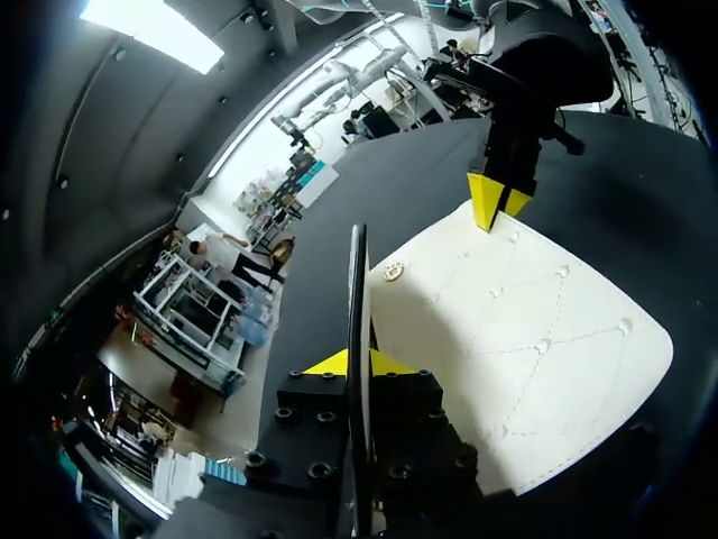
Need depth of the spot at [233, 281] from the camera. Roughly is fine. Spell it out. four hundred seven centimetres
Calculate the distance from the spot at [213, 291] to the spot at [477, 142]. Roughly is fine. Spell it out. four hundred thirty-nine centimetres
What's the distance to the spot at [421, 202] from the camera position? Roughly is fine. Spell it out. thirty-eight centimetres
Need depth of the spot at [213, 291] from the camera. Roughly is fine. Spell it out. three hundred sixty-seven centimetres
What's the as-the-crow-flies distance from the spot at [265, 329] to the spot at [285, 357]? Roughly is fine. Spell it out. three hundred eleven centimetres
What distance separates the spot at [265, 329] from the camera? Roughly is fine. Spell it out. three hundred fifteen centimetres
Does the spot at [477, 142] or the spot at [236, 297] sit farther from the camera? the spot at [236, 297]
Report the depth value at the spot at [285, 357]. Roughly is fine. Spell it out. thirty-eight centimetres
